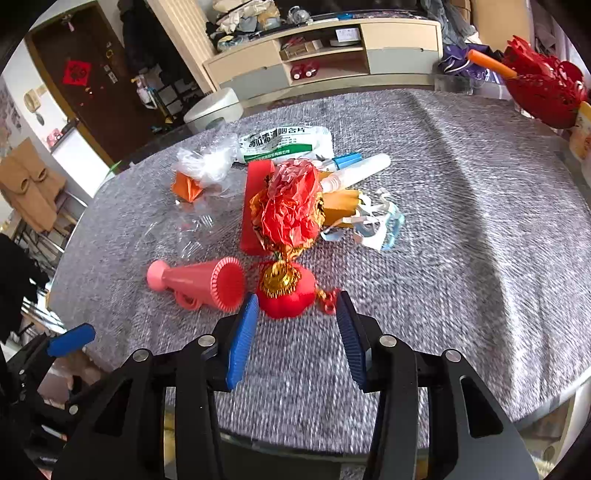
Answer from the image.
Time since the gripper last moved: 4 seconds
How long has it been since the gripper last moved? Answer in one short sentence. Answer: It has been 4 seconds since the gripper last moved.
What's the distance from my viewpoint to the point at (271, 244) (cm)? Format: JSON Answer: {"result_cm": 14.0}
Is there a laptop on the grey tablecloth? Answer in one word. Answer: No
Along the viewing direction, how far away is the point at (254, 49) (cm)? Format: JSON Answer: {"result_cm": 99.8}
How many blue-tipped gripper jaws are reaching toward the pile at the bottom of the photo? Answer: There are two blue-tipped gripper jaws reaching toward the pile.
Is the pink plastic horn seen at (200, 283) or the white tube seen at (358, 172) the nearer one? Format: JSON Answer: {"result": "pink plastic horn"}
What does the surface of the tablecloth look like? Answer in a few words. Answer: Grey, with a streaky woven look
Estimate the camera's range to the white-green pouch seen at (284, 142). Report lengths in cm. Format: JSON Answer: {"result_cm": 22.6}
